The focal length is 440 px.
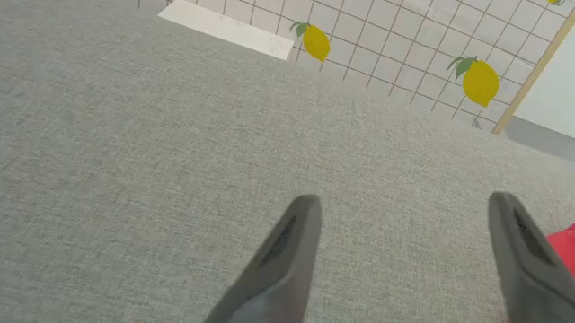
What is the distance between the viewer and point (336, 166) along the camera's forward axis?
10.35 inches

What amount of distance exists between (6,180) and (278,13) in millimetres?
686

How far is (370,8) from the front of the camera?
0.784 m

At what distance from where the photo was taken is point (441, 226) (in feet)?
0.795

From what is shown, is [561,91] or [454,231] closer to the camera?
[454,231]

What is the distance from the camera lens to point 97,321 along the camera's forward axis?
16.8 centimetres

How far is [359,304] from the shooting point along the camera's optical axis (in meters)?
0.193

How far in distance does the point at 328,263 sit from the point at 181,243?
2.53 inches

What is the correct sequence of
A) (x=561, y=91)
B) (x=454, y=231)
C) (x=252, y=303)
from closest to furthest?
1. (x=252, y=303)
2. (x=454, y=231)
3. (x=561, y=91)

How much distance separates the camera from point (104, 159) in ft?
0.745

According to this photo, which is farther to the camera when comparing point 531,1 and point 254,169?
point 531,1

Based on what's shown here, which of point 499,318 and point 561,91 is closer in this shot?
point 499,318

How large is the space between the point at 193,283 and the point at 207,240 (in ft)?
0.072

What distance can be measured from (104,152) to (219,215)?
64 mm

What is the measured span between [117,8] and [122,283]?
24.7cm

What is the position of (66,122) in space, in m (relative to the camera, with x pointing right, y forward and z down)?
(-0.106, 0.241, -0.019)

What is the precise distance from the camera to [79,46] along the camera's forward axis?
299 mm

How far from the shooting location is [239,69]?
332mm

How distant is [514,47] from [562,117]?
0.385 meters

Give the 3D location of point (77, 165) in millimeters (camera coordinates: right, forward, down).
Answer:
(-92, 221, 2)

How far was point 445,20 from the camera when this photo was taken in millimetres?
765

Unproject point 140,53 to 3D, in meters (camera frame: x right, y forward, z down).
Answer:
(-0.092, 0.311, -0.070)

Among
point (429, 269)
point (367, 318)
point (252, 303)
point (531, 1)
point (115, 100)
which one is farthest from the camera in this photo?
point (531, 1)
